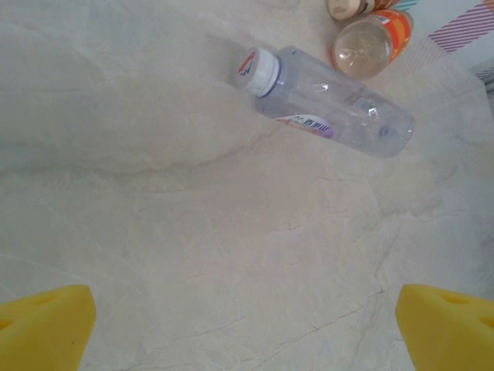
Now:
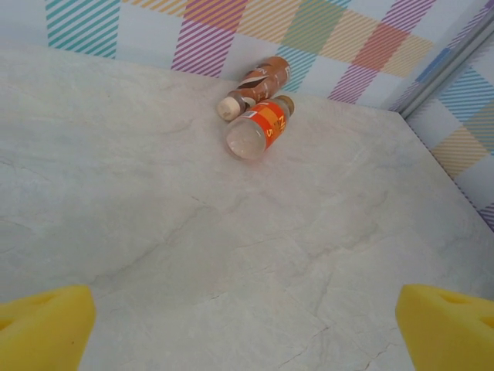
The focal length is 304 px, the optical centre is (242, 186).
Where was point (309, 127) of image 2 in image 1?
[407, 64]
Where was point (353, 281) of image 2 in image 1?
[411, 251]
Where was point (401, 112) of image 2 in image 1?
[487, 84]
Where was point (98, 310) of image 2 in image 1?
[171, 206]
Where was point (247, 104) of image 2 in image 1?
[366, 6]
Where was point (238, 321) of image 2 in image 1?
[308, 261]
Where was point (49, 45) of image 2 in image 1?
out of view
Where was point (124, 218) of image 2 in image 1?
[212, 99]
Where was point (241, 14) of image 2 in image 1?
out of view
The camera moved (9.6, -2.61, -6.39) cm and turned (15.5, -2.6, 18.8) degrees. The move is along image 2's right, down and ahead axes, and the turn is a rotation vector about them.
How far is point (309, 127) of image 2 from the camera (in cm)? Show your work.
Same point in image 1: (407, 64)
Lens distortion: small
With the camera's turn undone = (407, 64) rotated by (-15.5, 2.6, -18.8) degrees = (377, 105)
Shift in x = 377 - 309 = 68 px
Pixels from centre = 377 - 242 = 135 px
Depth = (focal length * move right - pixels from centre * move ahead) / shift = (304 * 9.6 - 135 * (-6.39)) / 68 = (2918.4 - (-862.65)) / 68 = 3781.05 / 68 = 55.6 cm
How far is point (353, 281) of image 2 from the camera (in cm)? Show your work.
Same point in image 1: (411, 251)
Lens distortion: small
With the camera's turn undone = (411, 251) rotated by (-15.5, 2.6, -18.8) degrees = (471, 277)
Shift in x = 471 - 353 = 118 px
Pixels from centre = 471 - 242 = 229 px
Depth = (focal length * move right - pixels from centre * move ahead) / shift = (304 * 9.6 - 229 * (-6.39)) / 118 = (2918.4 - (-1463.31)) / 118 = 4381.71 / 118 = 37.1 cm
